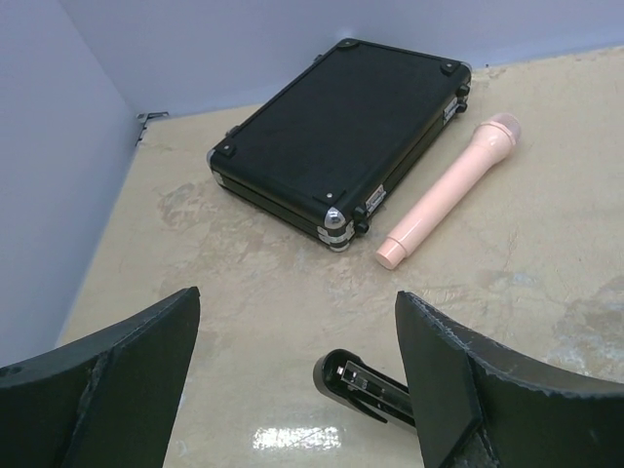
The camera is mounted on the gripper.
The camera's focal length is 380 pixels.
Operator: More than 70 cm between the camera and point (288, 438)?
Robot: no
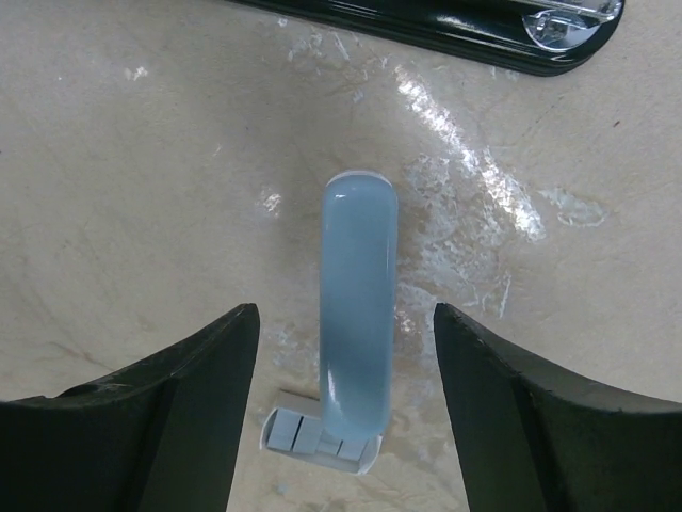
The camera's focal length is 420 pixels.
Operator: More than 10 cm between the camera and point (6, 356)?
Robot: yes
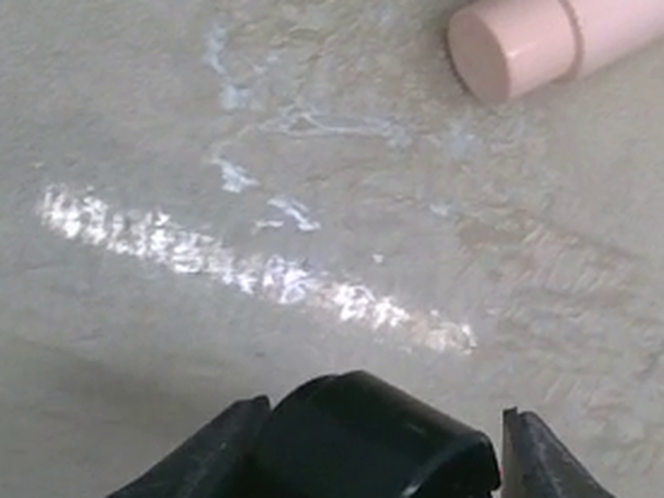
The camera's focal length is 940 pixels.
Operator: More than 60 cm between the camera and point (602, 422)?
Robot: no
